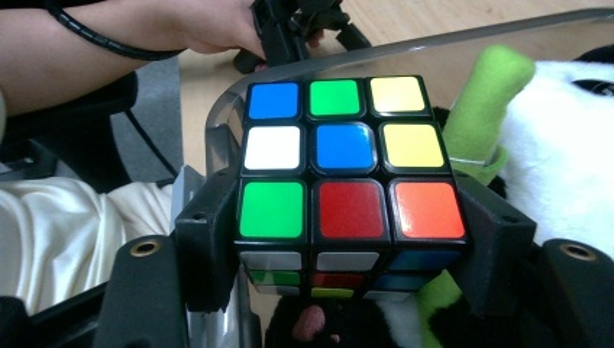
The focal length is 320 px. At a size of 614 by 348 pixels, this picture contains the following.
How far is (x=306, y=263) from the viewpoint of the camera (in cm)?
8.2

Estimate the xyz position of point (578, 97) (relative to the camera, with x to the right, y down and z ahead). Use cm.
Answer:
(10.7, -3.0, 12.2)

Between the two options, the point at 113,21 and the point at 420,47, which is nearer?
the point at 420,47

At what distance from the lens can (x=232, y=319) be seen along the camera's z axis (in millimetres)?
93

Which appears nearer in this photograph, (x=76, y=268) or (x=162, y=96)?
(x=76, y=268)

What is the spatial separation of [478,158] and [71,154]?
18.77 inches

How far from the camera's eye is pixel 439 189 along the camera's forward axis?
81mm

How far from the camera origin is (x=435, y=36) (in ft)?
0.551

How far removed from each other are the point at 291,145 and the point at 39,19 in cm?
34.9

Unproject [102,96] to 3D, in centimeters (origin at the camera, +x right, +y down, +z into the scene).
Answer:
(-24.1, -9.3, 36.9)

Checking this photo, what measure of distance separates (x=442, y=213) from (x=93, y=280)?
29.2cm

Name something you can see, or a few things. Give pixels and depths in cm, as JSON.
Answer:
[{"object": "scrambled puzzle cube", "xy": [351, 170], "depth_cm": 8.4}]

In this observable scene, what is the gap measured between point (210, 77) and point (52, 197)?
204 millimetres

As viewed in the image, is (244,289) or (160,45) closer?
(244,289)

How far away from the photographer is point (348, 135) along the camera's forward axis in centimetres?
9.0

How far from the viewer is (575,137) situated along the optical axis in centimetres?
11.3

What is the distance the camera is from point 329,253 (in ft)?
0.252

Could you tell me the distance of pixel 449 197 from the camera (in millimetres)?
80
